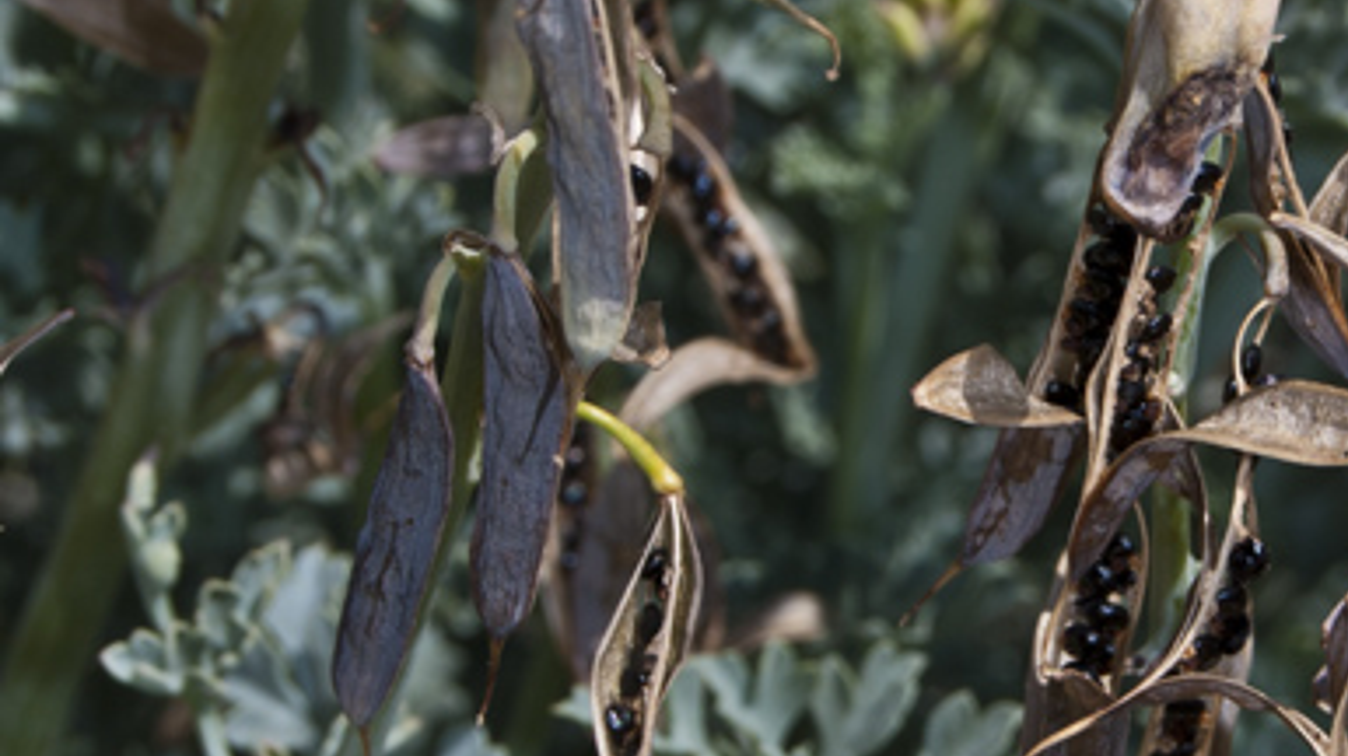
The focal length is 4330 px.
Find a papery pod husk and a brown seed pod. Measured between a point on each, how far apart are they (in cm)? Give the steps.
Papery pod husk: at (635, 715), depth ≈ 20.8 cm
Brown seed pod: at (516, 446), depth ≈ 20.3 cm
Gap across the image ≈ 1.4 cm
Depth gap = 20.8 − 20.3 = 0.5 cm
Distance = √(gap across the image² + depth gap²) = √(1.4² + 0.5²) = 1.5 cm
